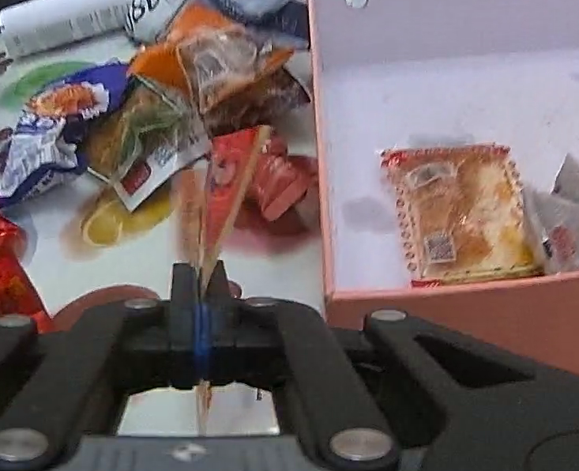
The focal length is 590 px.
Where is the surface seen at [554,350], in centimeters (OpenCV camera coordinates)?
(11.3, 5.2, 22.7)

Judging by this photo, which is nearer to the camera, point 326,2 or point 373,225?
point 373,225

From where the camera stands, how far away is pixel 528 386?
71 mm

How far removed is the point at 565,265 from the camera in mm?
313

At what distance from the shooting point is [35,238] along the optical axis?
0.41 m

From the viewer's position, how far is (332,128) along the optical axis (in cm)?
45.1

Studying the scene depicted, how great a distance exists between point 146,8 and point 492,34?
0.34 m

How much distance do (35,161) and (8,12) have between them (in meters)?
0.26

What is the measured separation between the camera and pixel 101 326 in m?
0.09

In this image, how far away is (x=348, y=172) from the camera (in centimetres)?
41.6

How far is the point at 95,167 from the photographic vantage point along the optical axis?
17.44 inches

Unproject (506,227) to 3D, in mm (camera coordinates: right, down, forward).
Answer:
(143, -1, 366)

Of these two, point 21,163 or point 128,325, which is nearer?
point 128,325

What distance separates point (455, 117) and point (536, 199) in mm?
142

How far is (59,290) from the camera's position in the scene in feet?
1.23

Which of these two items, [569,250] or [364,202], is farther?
[364,202]

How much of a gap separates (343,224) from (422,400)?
12.32 inches

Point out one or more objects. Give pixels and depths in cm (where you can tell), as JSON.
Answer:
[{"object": "salmon box", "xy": [569, 277], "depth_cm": 19.4}, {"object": "flat red-and-orange packet", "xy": [222, 192]}]
